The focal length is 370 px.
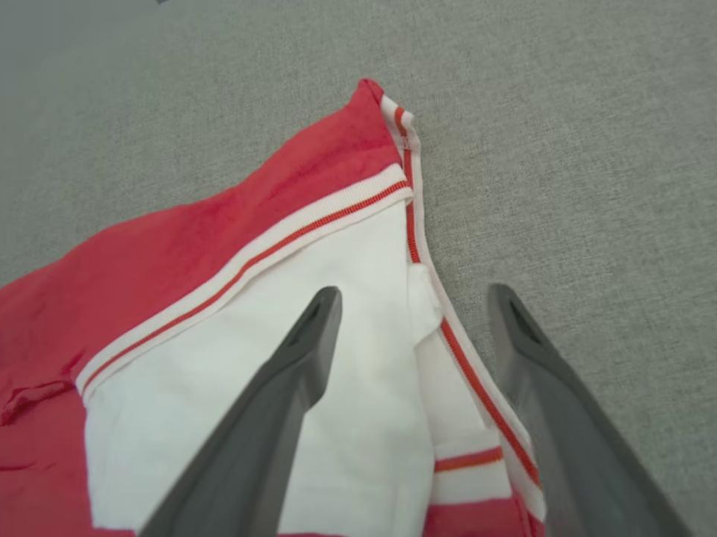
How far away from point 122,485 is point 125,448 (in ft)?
0.04

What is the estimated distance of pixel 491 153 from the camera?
159mm

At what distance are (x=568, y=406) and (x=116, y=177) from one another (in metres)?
0.25

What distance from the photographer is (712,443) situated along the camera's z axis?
0.10m

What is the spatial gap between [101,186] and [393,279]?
0.19 m

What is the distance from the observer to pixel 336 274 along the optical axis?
0.480 feet

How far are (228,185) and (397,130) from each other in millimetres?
91

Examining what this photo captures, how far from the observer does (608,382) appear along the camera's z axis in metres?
0.12

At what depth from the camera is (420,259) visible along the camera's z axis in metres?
0.15

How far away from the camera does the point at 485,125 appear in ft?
0.54

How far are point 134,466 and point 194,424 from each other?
0.03 m

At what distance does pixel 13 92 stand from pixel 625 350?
453mm

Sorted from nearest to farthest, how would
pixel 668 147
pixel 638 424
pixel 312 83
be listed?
pixel 638 424 → pixel 668 147 → pixel 312 83

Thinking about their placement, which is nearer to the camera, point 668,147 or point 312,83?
point 668,147

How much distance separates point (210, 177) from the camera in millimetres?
200

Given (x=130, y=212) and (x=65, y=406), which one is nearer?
(x=65, y=406)

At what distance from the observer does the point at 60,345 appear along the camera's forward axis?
18.5cm

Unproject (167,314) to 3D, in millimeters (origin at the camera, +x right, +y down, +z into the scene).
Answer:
(-82, 20, 169)

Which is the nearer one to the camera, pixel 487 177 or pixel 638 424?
pixel 638 424

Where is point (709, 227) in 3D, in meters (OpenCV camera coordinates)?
(0.132, -0.015, 0.123)

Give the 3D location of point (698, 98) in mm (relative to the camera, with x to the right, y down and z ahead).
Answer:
(147, -74, 140)

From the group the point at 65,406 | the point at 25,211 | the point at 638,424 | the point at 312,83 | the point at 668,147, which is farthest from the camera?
the point at 25,211

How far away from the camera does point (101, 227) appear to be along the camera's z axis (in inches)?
8.26
